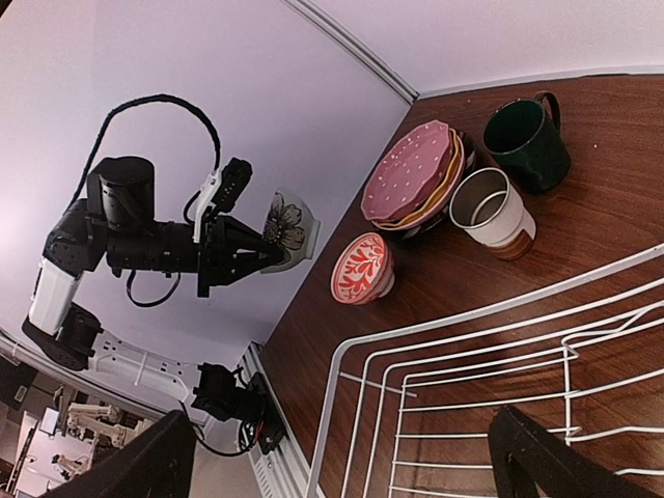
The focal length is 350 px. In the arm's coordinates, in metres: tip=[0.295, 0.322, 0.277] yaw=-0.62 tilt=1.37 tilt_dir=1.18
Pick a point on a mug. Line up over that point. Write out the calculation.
Mug: at (535, 145)
Spot straight below the gripper: (577, 467)
Offset right in the image ~ 0.115 m (as if seen from straight overhead; perspective puts the point's pixel left of the landing spot)
Offset up in the image ~ 0.283 m
Image right, in the arm's axes = (cos(yaw), sin(yaw)) = (cos(-0.62), sin(-0.62)) = (0.814, -0.581)
Image up, in the arm's axes = (-sin(yaw), cos(yaw)) = (0.581, 0.814)
Move = offset right * image right + offset up * image up = 0.115 * (0.814, -0.581) + 0.283 * (0.581, 0.814) = (0.258, 0.164) m
Target = tip + move = (0.295, 0.322) + (0.258, 0.164) = (0.553, 0.486) m
Distance to move = sqrt(0.258**2 + 0.164**2) = 0.306 m
Already lined up (within 0.02 m)? 0.306 >= 0.02, so no
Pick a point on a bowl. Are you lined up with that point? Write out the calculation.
Bowl: at (351, 285)
Spot straight below the gripper: (577, 467)
Offset right in the image ~ -0.213 m
Offset up in the image ~ 0.334 m
Image right, in the arm's axes = (cos(yaw), sin(yaw)) = (cos(-0.62), sin(-0.62)) = (0.814, -0.581)
Image up, in the arm's axes = (-sin(yaw), cos(yaw)) = (0.581, 0.814)
Move = offset right * image right + offset up * image up = -0.213 * (0.814, -0.581) + 0.334 * (0.581, 0.814) = (0.021, 0.396) m
Target = tip + move = (0.295, 0.322) + (0.021, 0.396) = (0.316, 0.718) m
Distance to move = sqrt(0.021**2 + 0.396**2) = 0.397 m
Lined up (within 0.02 m)? 0.397 >= 0.02, so no
